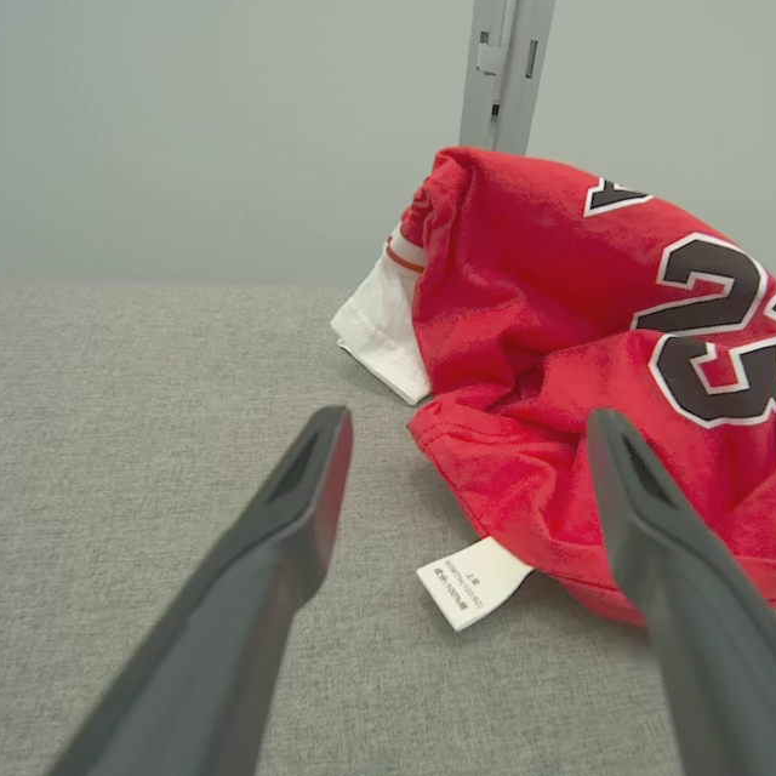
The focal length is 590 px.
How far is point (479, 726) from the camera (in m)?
0.175
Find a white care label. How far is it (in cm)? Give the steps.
Location: (471, 581)
Edge pixels: (435, 603), (510, 553)
Size in the image = sqrt((510 - 435)^2 + (603 - 553)^2) = 90 px
True size: about 3.1 cm
Distance = focal length * true size / size in the image = 590 * 3.1 / 90 = 20.3 cm
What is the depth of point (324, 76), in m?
0.584
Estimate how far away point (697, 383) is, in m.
0.229
